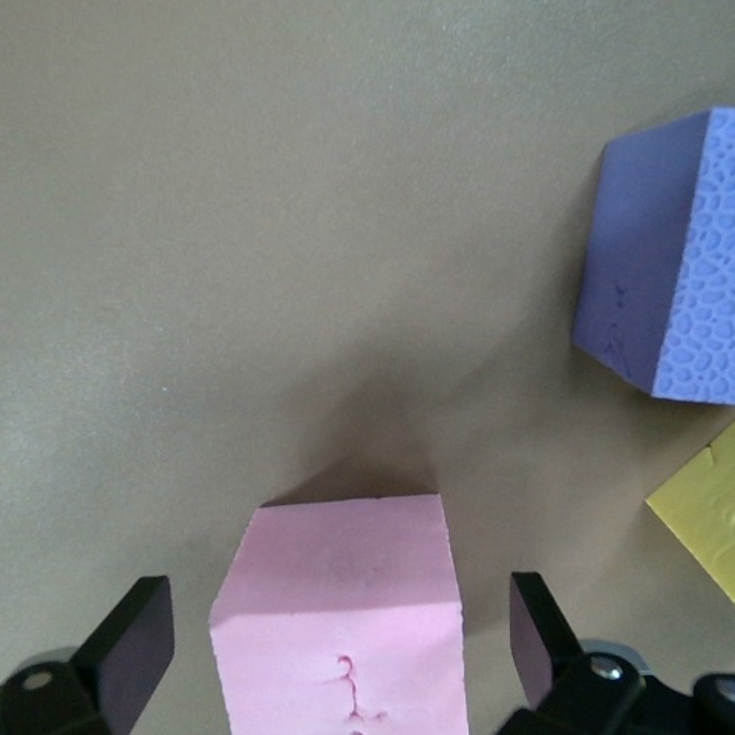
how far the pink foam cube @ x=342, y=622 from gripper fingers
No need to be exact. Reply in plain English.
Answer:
The Euclidean distance from the gripper fingertips to the pink foam cube @ x=342, y=622 is 2cm.
